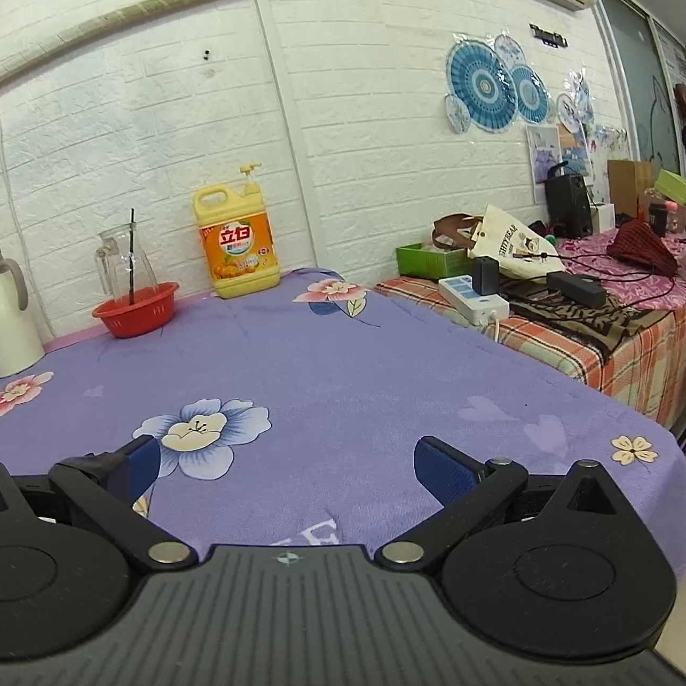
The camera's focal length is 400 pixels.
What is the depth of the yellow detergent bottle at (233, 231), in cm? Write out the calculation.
True size ≈ 13.6 cm
Endpoints: (201, 237), (269, 225)
Size in the image = √((269 - 201)² + (237 - 225)²) = 69 px
Distance = focal length × true size / size in the image = 400 × 13.6 / 69 = 78.8 cm
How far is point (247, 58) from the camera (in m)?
0.73
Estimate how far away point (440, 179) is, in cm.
95.6
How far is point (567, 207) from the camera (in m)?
1.01
